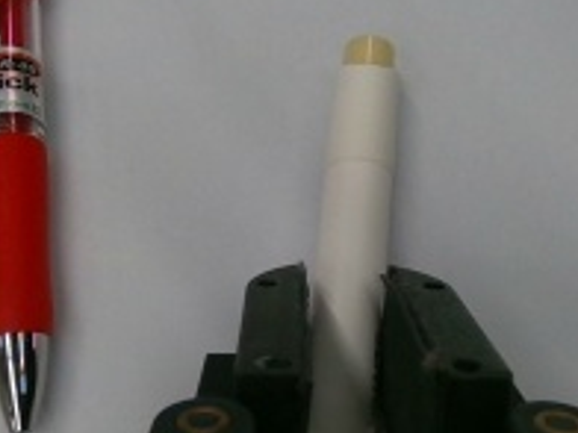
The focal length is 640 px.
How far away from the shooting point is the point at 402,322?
0.08 m

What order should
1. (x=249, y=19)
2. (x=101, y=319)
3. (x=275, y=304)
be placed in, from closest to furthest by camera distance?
1. (x=275, y=304)
2. (x=101, y=319)
3. (x=249, y=19)

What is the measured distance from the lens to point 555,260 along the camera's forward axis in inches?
4.62

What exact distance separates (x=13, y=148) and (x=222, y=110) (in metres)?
0.04

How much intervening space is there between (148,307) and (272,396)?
0.05m

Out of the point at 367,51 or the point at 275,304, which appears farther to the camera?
the point at 367,51

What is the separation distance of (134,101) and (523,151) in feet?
0.26

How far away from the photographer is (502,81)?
0.13 metres

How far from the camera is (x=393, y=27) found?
140mm

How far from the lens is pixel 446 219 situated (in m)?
0.12

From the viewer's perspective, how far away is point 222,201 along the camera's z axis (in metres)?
0.12

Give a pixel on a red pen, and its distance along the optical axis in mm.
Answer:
(10,169), 118 mm

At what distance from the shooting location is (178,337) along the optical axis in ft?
0.37

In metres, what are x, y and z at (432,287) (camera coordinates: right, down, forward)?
(0.019, 0.010, 0.087)

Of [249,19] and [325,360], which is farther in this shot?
[249,19]

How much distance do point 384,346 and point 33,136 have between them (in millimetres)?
78

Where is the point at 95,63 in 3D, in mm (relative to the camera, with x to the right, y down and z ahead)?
(-41, -32, 138)

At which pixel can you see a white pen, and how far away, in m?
(352, 213), 0.094 m

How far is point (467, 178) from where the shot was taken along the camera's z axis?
125mm
